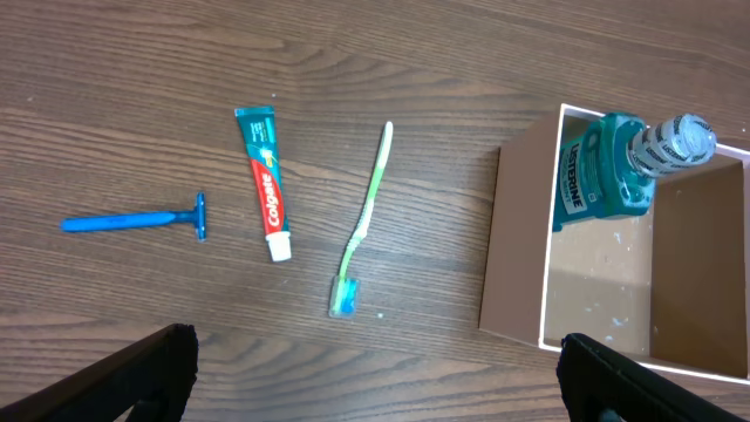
Does the TCP fall short of the bottle after 9 cm along its heading? Return a boolean. True
How far sideways must you move the gripper to be aligned with the toothpaste tube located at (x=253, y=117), in cm? 11.3 to the left
Is the toothpaste tube still farther away than 60 cm along the line the tool tip is pointing? Return a boolean. False
Side offset from my fingertips to the bottle, in cm? 16.3 to the right
